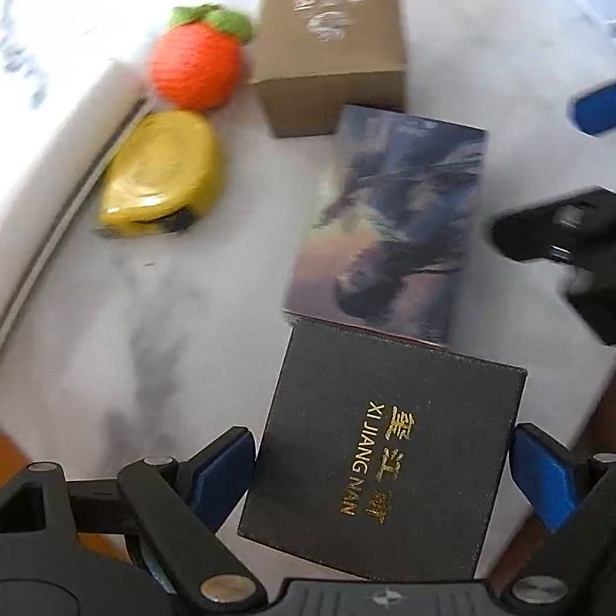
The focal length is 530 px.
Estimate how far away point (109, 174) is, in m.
0.191
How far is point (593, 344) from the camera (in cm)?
18.2
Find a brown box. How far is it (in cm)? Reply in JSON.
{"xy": [332, 47], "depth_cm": 16.8}
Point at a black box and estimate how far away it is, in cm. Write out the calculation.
Position in the image: (385, 452)
Endpoints: (265, 426), (497, 488)
Apparent size = √((497 - 265)² + (488 - 426)²) = 240 px
True size ≈ 6.7 cm
Depth = focal length · true size / apparent size = 530 · 6.7 / 240 = 14.8 cm
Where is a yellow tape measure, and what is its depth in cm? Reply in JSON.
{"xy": [165, 178], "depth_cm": 18.4}
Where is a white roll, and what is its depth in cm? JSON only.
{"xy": [23, 217], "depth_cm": 18.4}
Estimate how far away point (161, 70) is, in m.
0.189
